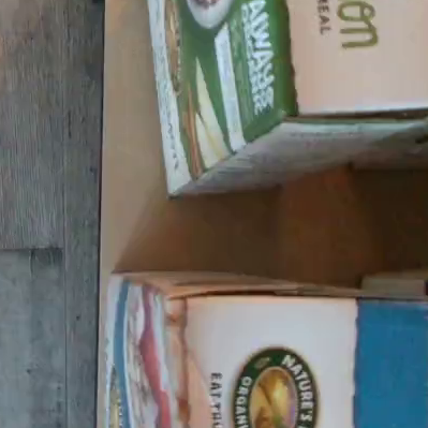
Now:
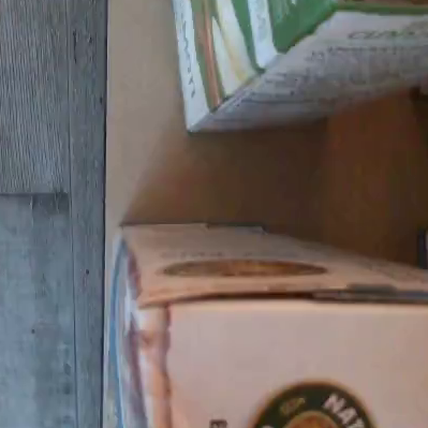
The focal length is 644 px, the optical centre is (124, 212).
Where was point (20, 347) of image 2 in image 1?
[17, 386]
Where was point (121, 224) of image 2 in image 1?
[114, 272]
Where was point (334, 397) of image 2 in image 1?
[288, 357]
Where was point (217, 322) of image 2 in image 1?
[215, 309]
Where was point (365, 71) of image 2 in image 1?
[304, 154]
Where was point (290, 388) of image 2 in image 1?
[261, 352]
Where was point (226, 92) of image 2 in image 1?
[206, 166]
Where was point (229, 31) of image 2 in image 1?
[209, 124]
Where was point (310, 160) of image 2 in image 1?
[268, 220]
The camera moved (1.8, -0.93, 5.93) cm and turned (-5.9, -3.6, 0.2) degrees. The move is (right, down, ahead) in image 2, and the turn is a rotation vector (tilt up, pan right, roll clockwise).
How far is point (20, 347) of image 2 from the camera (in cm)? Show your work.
In image 1: (17, 386)
Lens distortion: small
With the camera's turn undone = (17, 386) rotated by (5.9, 3.6, -0.2) degrees = (61, 316)
Disparity in x = 61 - 20 = 41 px
Pixels from centre = 61 - 124 = -63 px
Depth = (focal length · move right - pixels from centre · move ahead) / disparity = (644 · 1.8 - (-63) · 5.93) / 41 = (1159.2 - (-373.59)) / 41 = 1532.79 / 41 = 37.4 cm
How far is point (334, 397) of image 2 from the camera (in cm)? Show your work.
In image 1: (288, 357)
Lens distortion: small
With the camera's turn undone = (288, 357) rotated by (5.9, 3.6, -0.2) degrees = (329, 290)
Disparity in y = 290 - 397 = -107 px
Pixels from centre = 290 - 212 = 78 px
Depth = (focal length · move down - pixels from centre · move ahead) / disparity = (644 · (-0.93) - 78 · 5.93) / (-107) = (-598.92 - 462.54) / (-107) = -1061.46 / (-107) = 9.9 cm
